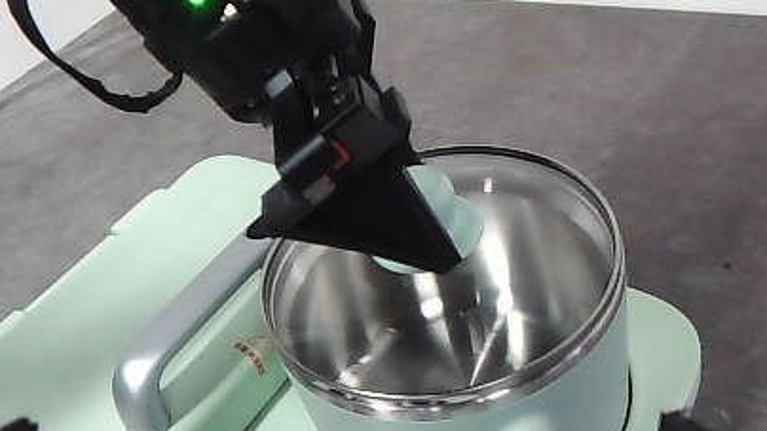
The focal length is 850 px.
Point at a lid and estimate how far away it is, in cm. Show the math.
Position in the image: (477, 335)
Opposite edges: (301, 381), (603, 197)
Size in pixels = sqrt((603 - 301)^2 + (381 - 197)^2) = 354 px
Actual size: about 15.2 cm
Distance from the camera = focal length * actual size / size in pixels = 850 * 15.2 / 354 = 36.5 cm
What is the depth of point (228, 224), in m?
0.525
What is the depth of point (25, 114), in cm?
91.9
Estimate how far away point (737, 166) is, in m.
0.586
